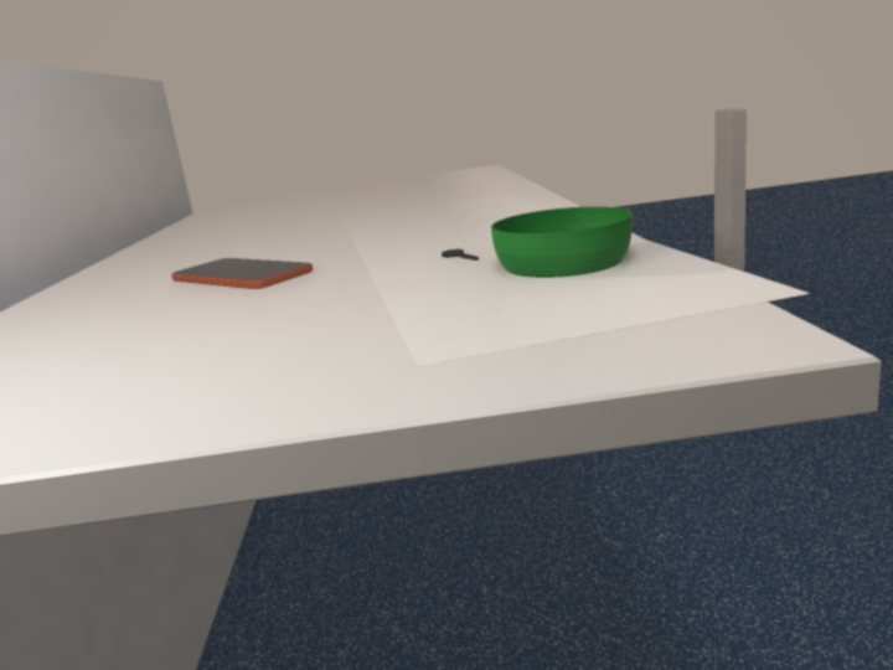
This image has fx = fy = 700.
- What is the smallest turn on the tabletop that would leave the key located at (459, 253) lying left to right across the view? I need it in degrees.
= 51
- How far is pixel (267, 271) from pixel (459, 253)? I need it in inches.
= 7.2
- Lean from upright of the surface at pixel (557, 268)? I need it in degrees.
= 24
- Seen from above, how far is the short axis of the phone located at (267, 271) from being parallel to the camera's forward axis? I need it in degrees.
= 38
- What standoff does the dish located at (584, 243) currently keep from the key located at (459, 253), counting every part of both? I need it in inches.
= 1.2
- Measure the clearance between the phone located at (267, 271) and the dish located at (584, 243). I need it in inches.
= 7.4
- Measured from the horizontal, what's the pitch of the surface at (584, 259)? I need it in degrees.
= 73
